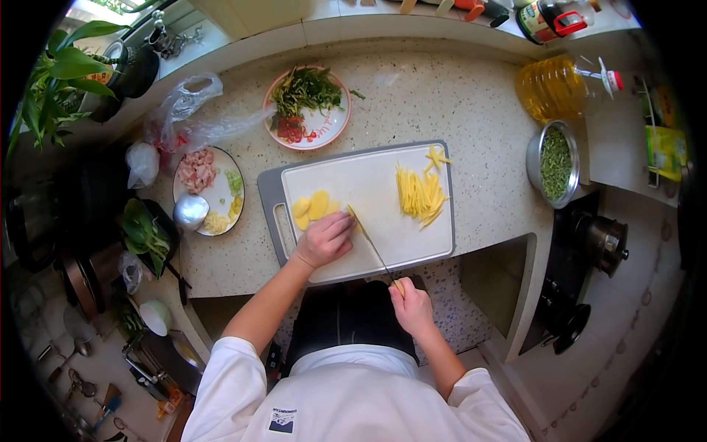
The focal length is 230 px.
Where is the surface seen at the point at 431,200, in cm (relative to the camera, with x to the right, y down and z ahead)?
(19.1, -3.5, 49.0)

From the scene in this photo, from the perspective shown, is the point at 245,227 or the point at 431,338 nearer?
the point at 431,338

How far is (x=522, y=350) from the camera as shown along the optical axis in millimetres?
707

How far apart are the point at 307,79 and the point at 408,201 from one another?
1.122 feet

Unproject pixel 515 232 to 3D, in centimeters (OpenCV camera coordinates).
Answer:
(50.3, 4.8, 54.4)

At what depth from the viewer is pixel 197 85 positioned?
1.160 feet

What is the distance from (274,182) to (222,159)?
0.141 m

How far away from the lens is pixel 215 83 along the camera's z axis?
0.298 metres

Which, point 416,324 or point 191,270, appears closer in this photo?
point 416,324

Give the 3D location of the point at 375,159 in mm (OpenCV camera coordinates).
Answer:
(61, -120, 474)

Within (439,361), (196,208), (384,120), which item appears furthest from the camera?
(196,208)

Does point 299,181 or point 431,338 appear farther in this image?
point 299,181

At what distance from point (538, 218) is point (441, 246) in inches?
15.61

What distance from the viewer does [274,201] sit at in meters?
0.478

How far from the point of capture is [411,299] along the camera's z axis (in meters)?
0.414

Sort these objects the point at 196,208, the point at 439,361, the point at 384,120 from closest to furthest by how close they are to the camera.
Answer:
the point at 439,361 < the point at 384,120 < the point at 196,208

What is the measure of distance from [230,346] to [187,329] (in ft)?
1.617

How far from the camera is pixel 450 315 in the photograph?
1.547 meters

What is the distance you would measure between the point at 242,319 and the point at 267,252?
0.200 m

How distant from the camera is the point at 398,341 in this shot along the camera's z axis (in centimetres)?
54.2

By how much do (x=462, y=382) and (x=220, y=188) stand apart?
664 mm

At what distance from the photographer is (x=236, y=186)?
460mm

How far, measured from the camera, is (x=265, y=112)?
39.0 cm
